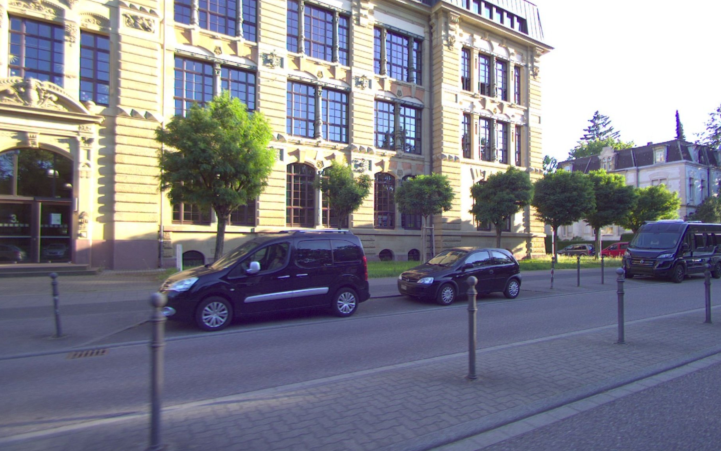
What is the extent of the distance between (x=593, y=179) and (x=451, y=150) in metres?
9.65

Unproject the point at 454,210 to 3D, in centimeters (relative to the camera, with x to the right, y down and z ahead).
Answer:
(638, -93, 2615)

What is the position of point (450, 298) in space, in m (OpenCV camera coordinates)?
(2.43, 1.89, 10.34)

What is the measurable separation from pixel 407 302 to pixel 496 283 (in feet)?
9.93

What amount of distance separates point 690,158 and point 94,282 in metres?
58.5

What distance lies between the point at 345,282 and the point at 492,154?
75.8 feet

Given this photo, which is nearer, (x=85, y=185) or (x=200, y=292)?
(x=200, y=292)

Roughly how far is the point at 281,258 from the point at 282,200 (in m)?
13.8

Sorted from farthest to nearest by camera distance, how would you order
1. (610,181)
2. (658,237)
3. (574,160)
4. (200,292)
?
(574,160) → (610,181) → (658,237) → (200,292)

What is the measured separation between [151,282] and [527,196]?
18164 mm

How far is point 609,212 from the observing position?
25.4 metres

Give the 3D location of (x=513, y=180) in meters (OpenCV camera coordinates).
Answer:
(8.37, -2.35, 21.08)

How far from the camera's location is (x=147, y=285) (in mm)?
11736

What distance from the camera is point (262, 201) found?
20631 mm

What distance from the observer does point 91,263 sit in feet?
54.0

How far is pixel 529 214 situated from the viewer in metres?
30.1

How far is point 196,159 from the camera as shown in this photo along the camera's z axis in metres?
12.8

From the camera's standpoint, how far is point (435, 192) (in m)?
19.6

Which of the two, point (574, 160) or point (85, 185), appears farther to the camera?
point (574, 160)

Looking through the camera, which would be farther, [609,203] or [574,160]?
[574,160]

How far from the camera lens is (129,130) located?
17.3 m

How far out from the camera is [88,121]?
16714 mm

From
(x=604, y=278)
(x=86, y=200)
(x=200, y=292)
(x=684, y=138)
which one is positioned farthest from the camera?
(x=684, y=138)
